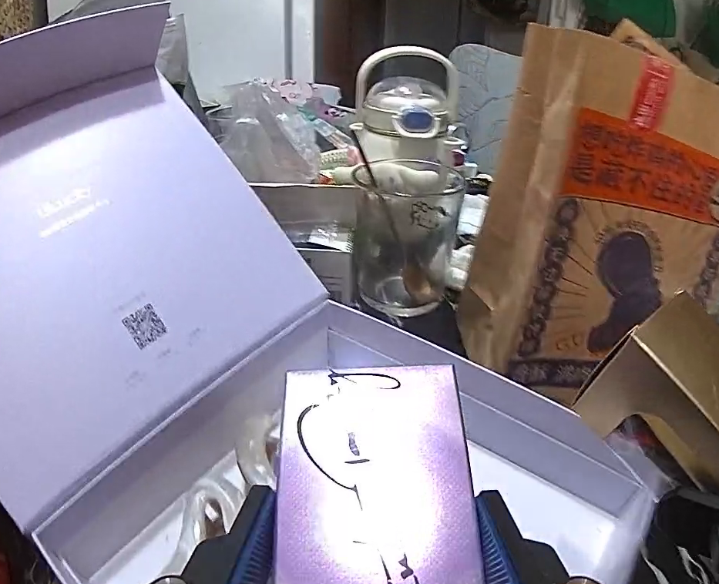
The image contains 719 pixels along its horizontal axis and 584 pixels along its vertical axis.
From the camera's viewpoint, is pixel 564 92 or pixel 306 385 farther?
pixel 564 92

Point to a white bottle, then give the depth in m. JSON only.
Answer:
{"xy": [403, 117], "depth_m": 0.395}

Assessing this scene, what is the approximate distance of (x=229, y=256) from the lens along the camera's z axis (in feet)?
0.888

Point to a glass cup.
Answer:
[407,240]

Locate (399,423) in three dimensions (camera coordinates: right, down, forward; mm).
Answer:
(11, 34, 121)

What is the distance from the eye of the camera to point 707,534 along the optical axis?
9.0cm

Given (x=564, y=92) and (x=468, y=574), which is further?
(x=564, y=92)

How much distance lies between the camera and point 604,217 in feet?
0.722

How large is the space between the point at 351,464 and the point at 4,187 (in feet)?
0.803

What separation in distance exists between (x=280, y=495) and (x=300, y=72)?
3.007 ft

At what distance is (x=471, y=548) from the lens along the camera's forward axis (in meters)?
0.095

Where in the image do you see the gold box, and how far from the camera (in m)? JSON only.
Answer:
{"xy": [703, 410], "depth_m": 0.093}

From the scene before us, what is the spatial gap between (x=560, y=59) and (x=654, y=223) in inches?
4.03

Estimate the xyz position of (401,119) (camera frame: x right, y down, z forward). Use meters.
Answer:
(0.035, -0.153, 0.396)

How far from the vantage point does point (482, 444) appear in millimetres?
267

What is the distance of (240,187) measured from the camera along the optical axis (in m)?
0.295

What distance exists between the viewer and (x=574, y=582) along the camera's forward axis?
0.068 m

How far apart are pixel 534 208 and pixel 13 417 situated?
0.882 ft

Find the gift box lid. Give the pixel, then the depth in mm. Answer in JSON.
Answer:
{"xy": [79, 286], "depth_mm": 214}

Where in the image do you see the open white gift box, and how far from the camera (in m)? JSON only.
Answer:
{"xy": [572, 464], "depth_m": 0.232}

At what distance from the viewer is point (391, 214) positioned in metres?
0.406

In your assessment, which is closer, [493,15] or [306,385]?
[306,385]
